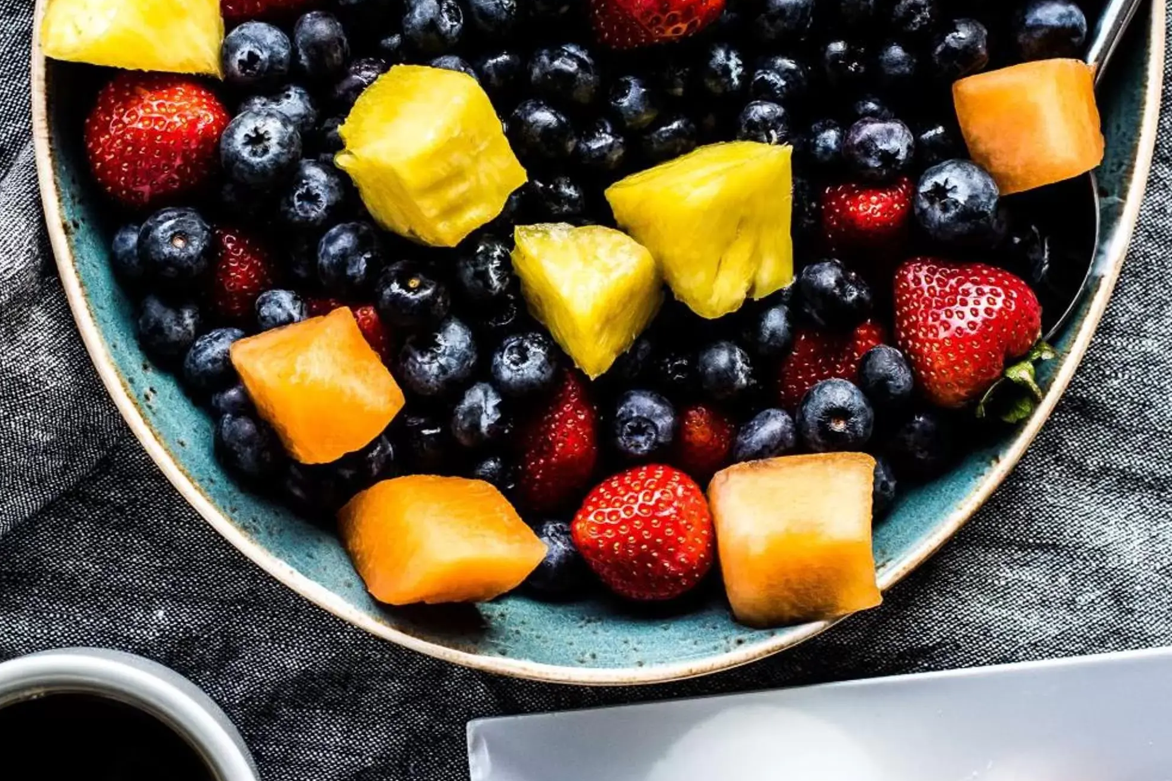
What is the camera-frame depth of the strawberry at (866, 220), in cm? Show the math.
Opposite edges: (820, 215), (910, 215)
Actual size parallel to the image plane ≈ 1.9 cm
Size in the image = 910 - 820 = 90 px
Focal length ≈ 3140 px
Distance = focal length * actual size / size in the image = 3140 * 1.9 / 90 = 66.3 cm
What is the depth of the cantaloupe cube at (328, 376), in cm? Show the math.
Opposite edges: (283, 326), (360, 450)
Actual size parallel to the image plane ≈ 3.1 cm
Size in the image = sqrt((360 - 283)^2 + (450 - 326)^2) = 146 px
Distance = focal length * actual size / size in the image = 3140 * 3.1 / 146 = 66.7 cm
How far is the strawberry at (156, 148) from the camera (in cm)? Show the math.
Opposite edges: (85, 123), (228, 123)
Actual size parallel to the image plane ≈ 3.1 cm
Size in the image = 228 - 85 = 143 px
Distance = focal length * actual size / size in the image = 3140 * 3.1 / 143 = 68.1 cm
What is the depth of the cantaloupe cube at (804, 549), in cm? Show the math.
Opposite edges: (793, 455), (793, 623)
Actual size parallel to the image plane ≈ 3.6 cm
Size in the image = 623 - 455 = 168 px
Distance = focal length * actual size / size in the image = 3140 * 3.6 / 168 = 67.3 cm
